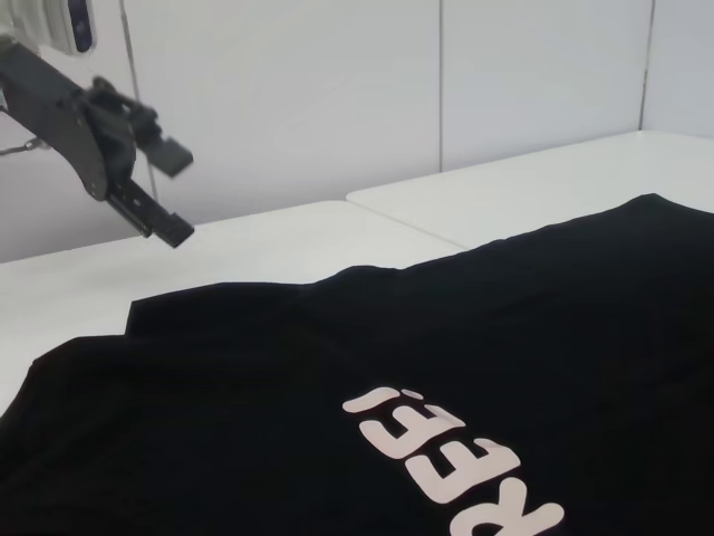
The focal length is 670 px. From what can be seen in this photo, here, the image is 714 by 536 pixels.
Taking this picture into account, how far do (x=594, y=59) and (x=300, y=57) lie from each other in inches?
19.68

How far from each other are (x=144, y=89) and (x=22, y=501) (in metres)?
0.543

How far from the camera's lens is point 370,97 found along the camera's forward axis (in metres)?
0.903

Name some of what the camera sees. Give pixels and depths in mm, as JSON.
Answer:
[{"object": "shirt", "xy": [424, 370], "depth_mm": 437}, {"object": "pale panelled wall", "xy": [335, 91], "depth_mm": 876}]

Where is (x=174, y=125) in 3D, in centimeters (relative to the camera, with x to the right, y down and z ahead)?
(-22.1, -16.8, 79.3)

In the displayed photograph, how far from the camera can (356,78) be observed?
2.905ft

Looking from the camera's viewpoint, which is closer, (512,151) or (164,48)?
(164,48)

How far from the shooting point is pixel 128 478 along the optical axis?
1.137ft

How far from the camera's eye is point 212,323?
50.9cm

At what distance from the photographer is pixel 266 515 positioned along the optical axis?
0.319 metres

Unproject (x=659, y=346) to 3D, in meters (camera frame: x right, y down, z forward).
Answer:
(0.198, 0.052, 0.457)

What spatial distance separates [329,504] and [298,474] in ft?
0.093

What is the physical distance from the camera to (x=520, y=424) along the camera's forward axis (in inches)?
14.92

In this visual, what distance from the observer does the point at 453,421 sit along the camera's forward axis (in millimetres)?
382

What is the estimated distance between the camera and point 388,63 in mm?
901

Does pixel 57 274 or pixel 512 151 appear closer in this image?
pixel 57 274

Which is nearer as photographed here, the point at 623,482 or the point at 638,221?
the point at 623,482

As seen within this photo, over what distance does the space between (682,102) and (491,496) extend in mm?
960
